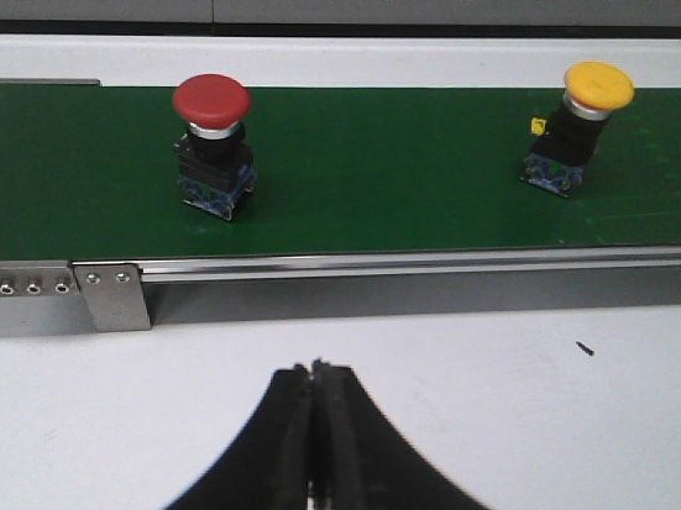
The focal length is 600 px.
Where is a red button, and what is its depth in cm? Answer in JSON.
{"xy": [213, 101], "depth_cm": 31.8}
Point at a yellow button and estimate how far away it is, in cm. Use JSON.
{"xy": [597, 85], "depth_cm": 35.2}
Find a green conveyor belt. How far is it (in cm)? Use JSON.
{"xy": [69, 167], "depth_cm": 37.8}
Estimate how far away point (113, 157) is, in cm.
38.7
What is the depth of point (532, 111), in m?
0.447
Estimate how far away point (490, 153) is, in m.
0.417
